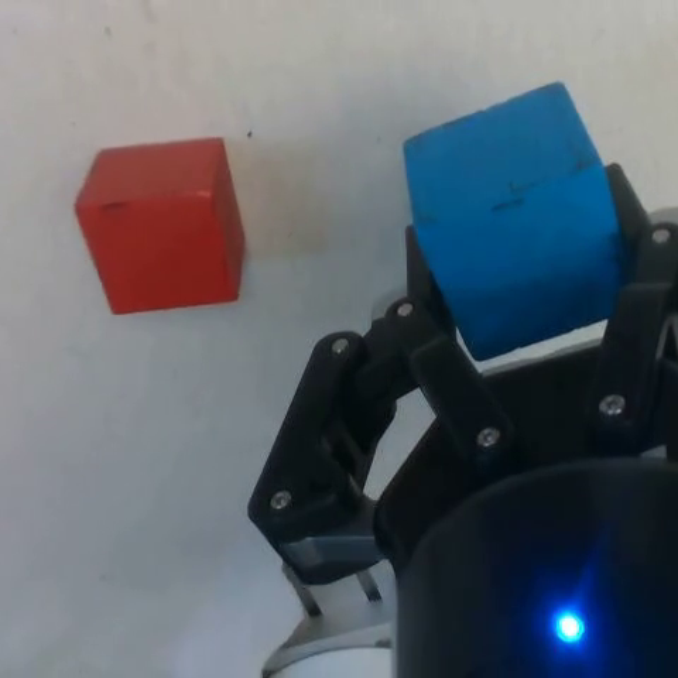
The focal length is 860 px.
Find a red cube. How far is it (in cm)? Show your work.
Position in the image: (163, 223)
Opposite edges: (151, 145), (169, 308)
Span in the image = sqrt((169 - 151)^2 + (308 - 145)^2) = 164 px
Physical span: about 6.5 cm
Depth = focal length * physical span / span in the image = 860 * 6.5 / 164 = 34.1 cm
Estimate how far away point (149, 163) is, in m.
0.33
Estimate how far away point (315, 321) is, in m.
0.41
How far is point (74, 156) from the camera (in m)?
0.35
